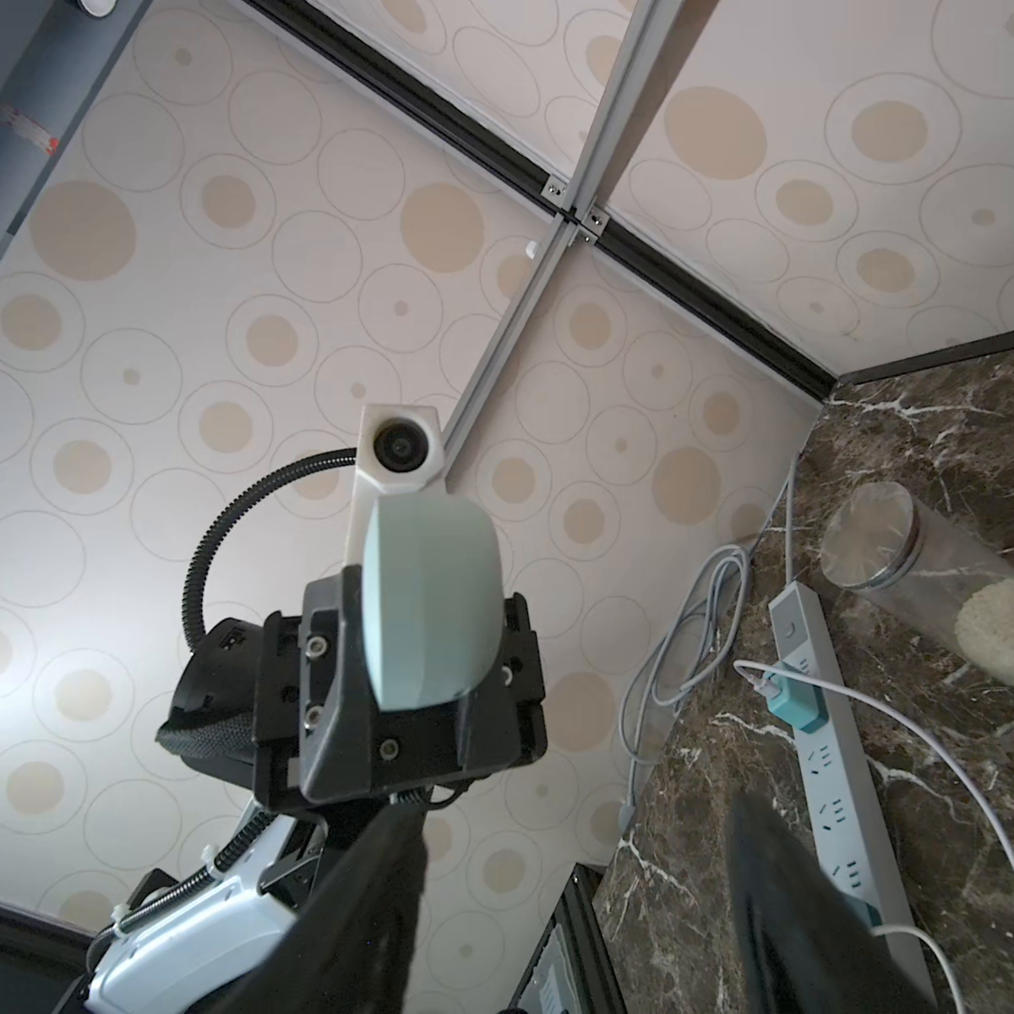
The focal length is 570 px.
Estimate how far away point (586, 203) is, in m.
0.696
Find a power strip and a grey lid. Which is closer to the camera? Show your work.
Power strip: at (843, 808), depth ≈ 42.5 cm
Grey lid: at (872, 530), depth ≈ 35.0 cm
Depths: 35.0 < 42.5
Closer to the camera: grey lid
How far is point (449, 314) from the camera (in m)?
0.734
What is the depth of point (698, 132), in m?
0.556
